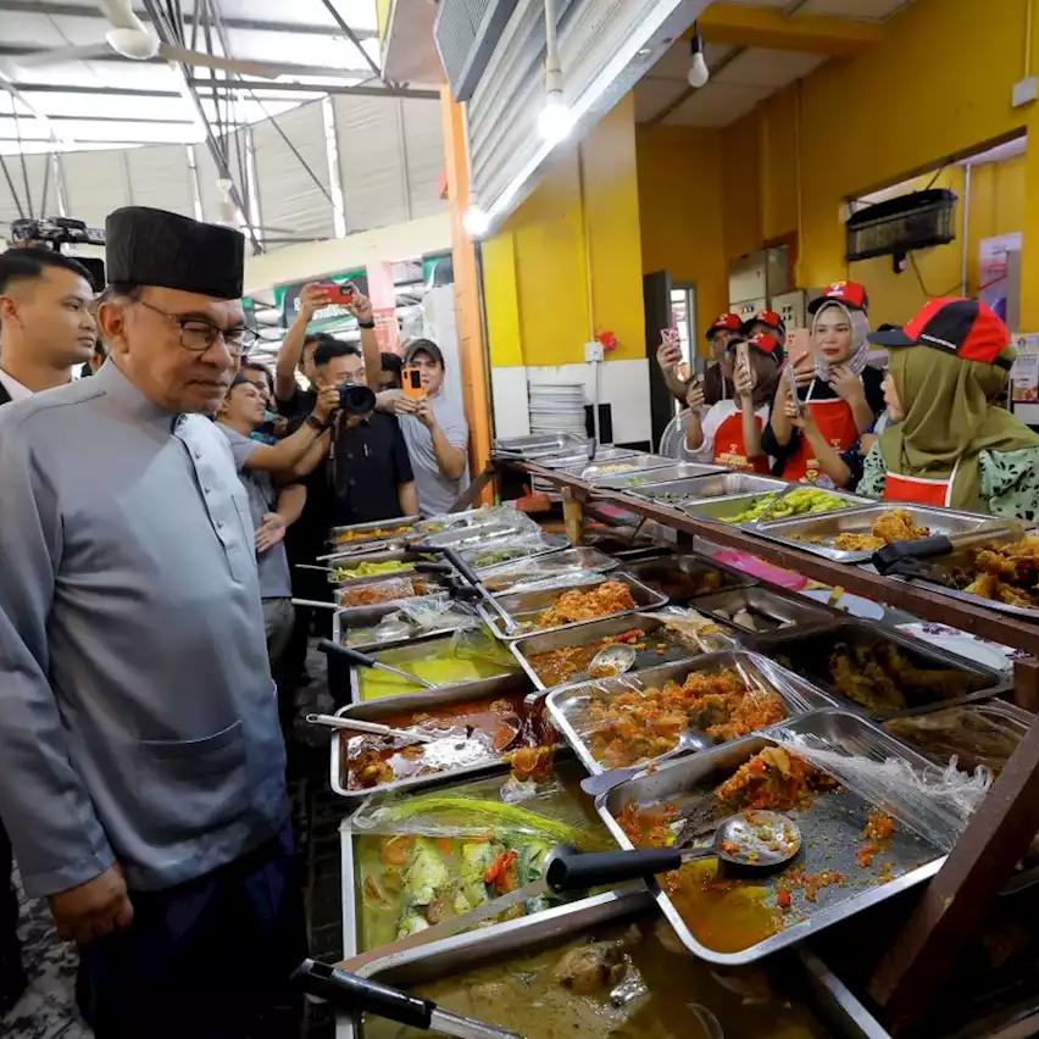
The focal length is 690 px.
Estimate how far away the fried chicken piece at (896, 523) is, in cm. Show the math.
Endpoints: (872, 535), (927, 528)
Physical size ≈ 14.6 cm
Size in pixels = sqrt((927 - 872)^2 + (535 - 528)^2) = 55 px
Depth = focal length * physical size / size in pixels = 690 * 14.6 / 55 = 183.2 cm
